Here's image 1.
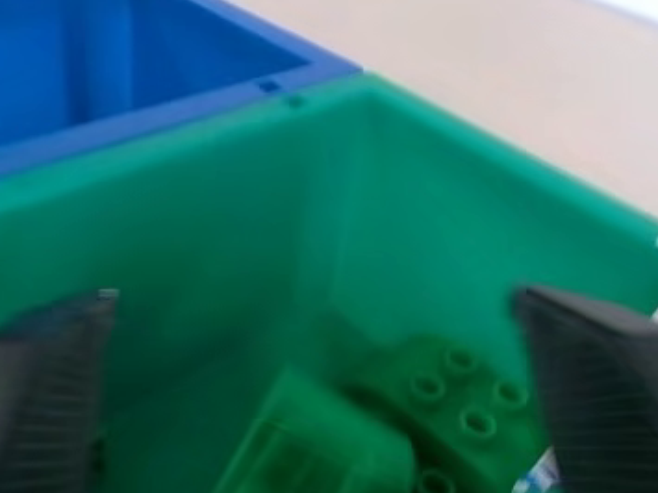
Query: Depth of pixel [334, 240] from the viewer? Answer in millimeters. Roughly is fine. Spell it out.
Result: two hundred twenty-two millimetres
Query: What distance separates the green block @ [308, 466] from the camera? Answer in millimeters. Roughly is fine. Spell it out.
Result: one hundred sixty-one millimetres
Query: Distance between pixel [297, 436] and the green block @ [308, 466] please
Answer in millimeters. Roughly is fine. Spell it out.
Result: seven millimetres
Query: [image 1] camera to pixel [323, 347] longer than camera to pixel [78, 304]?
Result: yes
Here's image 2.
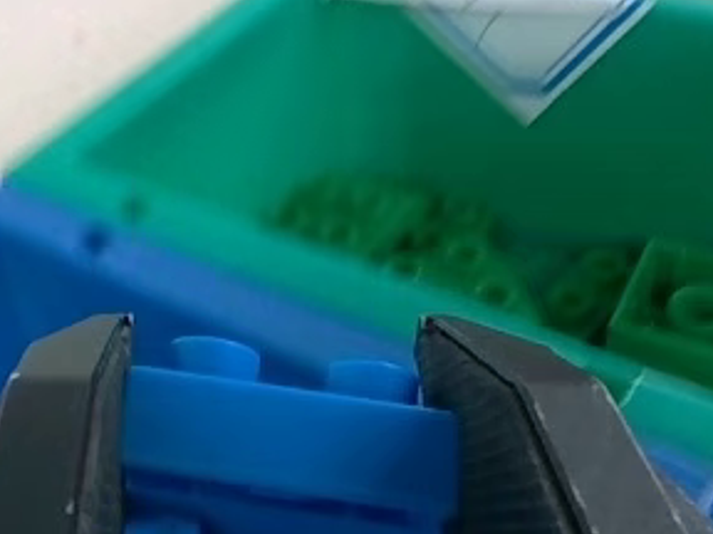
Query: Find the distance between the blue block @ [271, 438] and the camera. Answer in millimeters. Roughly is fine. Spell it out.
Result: eighty-nine millimetres
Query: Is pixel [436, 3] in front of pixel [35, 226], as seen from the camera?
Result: no
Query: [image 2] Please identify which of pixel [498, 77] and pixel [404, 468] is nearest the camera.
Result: pixel [404, 468]
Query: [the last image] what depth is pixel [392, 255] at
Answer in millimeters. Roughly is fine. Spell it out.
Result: two hundred forty-seven millimetres
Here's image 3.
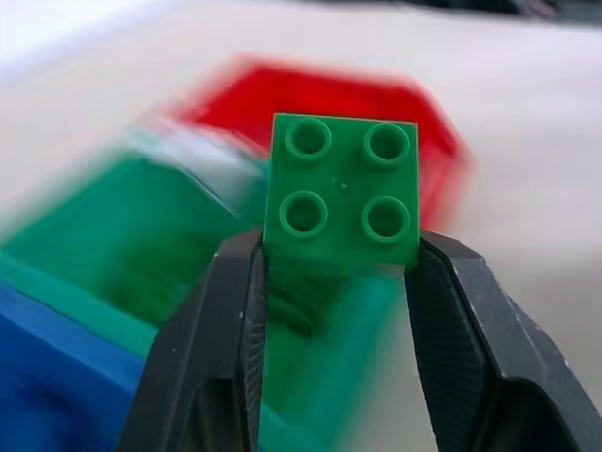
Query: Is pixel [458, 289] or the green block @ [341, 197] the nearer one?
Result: pixel [458, 289]
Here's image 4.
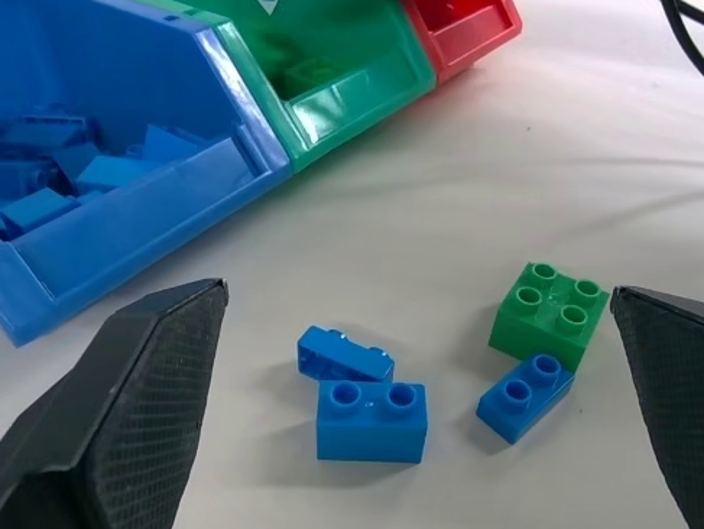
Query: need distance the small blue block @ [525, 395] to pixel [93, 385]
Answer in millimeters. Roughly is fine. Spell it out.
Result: one hundred forty-two millimetres
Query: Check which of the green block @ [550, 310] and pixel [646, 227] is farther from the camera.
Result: pixel [646, 227]
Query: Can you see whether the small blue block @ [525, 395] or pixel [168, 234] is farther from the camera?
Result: pixel [168, 234]
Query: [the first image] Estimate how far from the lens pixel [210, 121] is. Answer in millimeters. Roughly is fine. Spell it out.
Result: one hundred seventy-five millimetres
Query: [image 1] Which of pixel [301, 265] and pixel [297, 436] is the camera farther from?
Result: pixel [301, 265]
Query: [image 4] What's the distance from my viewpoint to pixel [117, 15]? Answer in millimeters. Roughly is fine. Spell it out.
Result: two hundred forty-four millimetres
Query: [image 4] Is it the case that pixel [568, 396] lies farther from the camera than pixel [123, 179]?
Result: no
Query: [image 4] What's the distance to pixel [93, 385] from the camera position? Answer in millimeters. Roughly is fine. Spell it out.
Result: sixty-six millimetres
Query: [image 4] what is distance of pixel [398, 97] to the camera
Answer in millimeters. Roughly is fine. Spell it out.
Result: two hundred ninety-two millimetres
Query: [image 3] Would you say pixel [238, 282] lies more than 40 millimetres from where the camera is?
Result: yes
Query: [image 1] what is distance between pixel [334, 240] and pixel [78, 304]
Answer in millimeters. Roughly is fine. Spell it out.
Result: one hundred thirty millimetres
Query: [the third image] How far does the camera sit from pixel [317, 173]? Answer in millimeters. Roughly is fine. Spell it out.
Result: ninety-four millimetres
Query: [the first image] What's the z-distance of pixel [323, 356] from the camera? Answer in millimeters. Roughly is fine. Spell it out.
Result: two hundred twenty-one millimetres
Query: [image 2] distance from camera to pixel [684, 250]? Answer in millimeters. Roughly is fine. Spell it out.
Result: two hundred thirty-eight millimetres
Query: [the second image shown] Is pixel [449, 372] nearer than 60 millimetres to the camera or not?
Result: no
